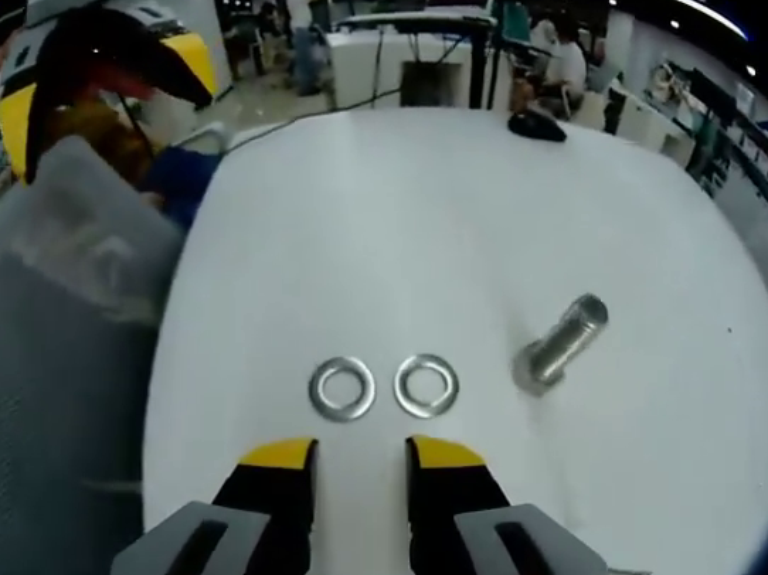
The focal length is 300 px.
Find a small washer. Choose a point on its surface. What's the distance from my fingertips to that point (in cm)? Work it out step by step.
Where the fingertips would meet: at (360, 442), depth ≈ 12.5 cm
Small washer: at (337, 414), depth ≈ 14.5 cm
Forward = object depth - fingertip depth = 14.5 - 12.5 = 2.0 cm
Right of the fingertips ≈ -1.1 cm
Down from the fingertips ≈ -0.7 cm
Straight-line distance = sqrt(forward^2 + right^2 + down^2) = sqrt(2.0^2 + (-1.1)^2 + (-0.7)^2) = 2.4 cm
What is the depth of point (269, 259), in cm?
21.2
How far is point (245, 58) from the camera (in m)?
3.185
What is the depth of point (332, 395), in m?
0.151
